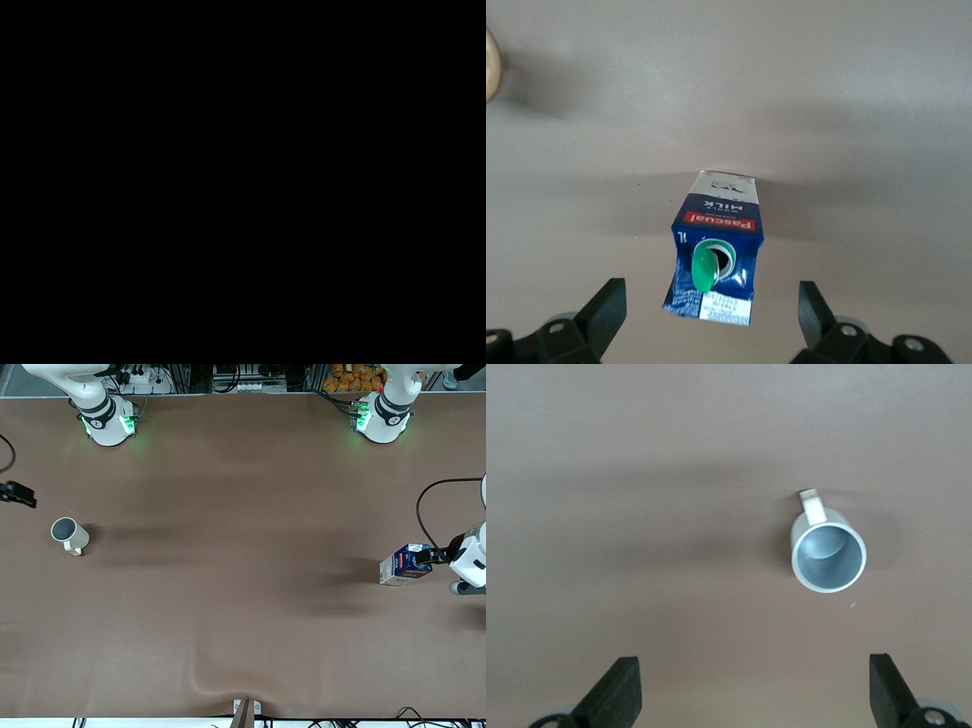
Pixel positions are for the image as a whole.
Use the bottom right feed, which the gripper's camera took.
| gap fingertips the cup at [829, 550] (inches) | 13.9 |
